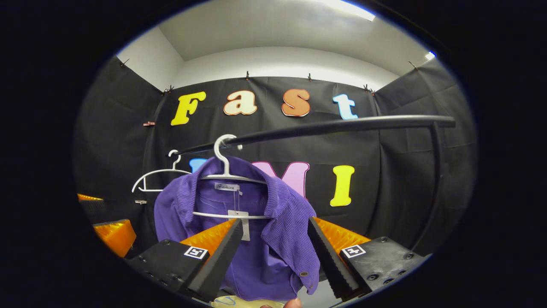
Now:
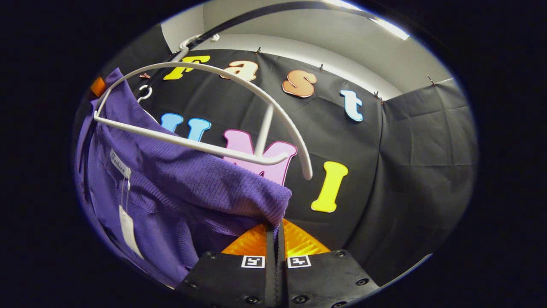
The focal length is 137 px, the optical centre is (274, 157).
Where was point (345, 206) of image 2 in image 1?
[359, 197]
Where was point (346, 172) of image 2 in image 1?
[353, 170]
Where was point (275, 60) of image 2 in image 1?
[267, 83]
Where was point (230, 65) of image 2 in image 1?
[228, 99]
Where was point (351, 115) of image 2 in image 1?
[347, 119]
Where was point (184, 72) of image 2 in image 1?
[189, 114]
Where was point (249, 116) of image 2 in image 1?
[264, 147]
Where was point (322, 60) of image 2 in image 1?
[308, 64]
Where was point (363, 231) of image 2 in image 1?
[380, 215]
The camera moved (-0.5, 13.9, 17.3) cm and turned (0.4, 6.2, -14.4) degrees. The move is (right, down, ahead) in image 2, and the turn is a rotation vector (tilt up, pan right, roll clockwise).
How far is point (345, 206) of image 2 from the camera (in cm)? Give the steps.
Same point in image 1: (359, 197)
Lens distortion: too large to triangulate
Depth ≈ 70.7 cm
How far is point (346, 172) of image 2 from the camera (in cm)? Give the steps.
Same point in image 1: (353, 170)
Lens distortion: too large to triangulate
Depth ≈ 72.5 cm
